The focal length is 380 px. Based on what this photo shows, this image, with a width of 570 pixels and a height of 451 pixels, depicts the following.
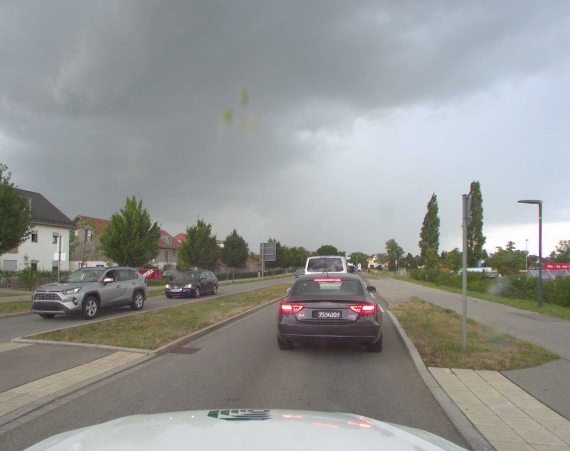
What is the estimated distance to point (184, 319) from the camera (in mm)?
10325

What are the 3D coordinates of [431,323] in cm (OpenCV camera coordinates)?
(342, 234, 953)

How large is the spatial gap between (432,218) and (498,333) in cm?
7111

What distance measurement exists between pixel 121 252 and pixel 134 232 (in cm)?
171

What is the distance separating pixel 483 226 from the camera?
74283 mm

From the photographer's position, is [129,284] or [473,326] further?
[129,284]

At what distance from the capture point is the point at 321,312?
20.3ft

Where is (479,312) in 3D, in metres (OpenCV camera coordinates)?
(6.25, 2.87, 13.33)

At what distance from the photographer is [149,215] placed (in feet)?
87.6

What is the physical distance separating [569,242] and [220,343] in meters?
80.5

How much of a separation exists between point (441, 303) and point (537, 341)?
9.12 metres

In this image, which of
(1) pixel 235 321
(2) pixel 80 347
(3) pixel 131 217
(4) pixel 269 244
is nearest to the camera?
(2) pixel 80 347

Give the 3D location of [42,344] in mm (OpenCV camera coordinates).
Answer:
(-4819, 2308, 6802)

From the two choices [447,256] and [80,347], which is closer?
[80,347]

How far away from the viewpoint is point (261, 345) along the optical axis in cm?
732

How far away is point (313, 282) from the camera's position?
21.9ft

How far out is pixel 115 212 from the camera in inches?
1031

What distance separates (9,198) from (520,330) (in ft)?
62.0

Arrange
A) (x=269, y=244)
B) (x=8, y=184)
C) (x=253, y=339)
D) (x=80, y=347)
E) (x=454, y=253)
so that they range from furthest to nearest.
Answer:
1. (x=269, y=244)
2. (x=454, y=253)
3. (x=8, y=184)
4. (x=253, y=339)
5. (x=80, y=347)

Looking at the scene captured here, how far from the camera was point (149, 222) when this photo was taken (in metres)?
26.2

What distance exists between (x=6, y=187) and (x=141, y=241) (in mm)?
10939

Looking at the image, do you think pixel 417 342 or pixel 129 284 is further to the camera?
pixel 129 284

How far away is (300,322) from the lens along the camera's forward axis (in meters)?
6.23
